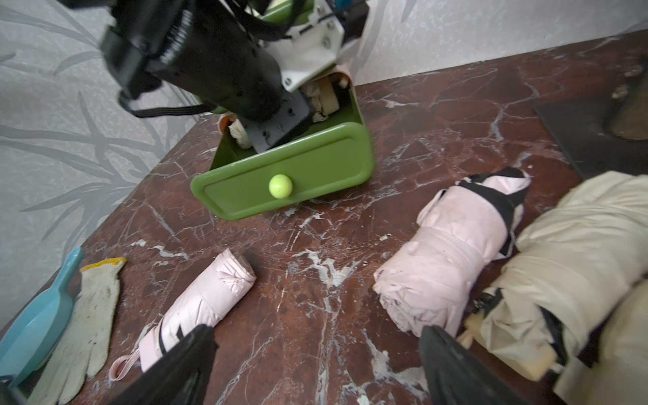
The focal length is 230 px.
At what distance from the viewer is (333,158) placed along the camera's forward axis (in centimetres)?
22.4

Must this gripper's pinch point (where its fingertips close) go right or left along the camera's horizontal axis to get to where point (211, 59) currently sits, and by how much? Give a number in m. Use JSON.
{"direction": "left", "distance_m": 0.063}

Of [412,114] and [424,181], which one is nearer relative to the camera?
[424,181]

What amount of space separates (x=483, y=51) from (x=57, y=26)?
98.2cm

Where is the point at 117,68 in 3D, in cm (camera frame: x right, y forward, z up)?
(-10.6, 12.1, 6.8)

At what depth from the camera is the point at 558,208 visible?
201 millimetres

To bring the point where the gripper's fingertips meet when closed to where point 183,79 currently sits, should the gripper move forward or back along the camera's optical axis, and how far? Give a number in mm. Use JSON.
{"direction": "forward", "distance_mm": 40}

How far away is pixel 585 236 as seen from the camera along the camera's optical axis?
0.564 ft

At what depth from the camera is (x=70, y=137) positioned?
577 mm

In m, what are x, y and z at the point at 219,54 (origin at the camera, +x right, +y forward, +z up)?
(-0.058, 0.137, 0.084)

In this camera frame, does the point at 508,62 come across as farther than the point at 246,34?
Yes

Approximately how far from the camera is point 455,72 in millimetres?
454

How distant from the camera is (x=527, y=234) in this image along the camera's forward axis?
0.21m

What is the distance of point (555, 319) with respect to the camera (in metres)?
0.16

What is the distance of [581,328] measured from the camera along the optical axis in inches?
6.00

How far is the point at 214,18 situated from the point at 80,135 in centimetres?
73.4

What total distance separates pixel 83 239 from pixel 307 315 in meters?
0.70

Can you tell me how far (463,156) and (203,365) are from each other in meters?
0.37

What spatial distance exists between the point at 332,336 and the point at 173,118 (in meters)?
0.86

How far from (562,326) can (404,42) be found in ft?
1.76

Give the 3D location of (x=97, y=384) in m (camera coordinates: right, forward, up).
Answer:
(-0.294, 0.303, -0.225)

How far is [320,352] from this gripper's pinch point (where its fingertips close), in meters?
0.17

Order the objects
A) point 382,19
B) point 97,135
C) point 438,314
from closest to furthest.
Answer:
point 438,314, point 382,19, point 97,135

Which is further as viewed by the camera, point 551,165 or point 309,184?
point 551,165

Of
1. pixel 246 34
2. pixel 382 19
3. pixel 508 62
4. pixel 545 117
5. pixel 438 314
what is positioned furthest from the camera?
pixel 382 19

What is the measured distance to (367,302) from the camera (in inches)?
9.87

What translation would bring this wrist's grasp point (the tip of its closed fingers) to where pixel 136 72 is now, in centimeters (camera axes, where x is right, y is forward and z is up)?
(-9.7, 2.7, 11.6)
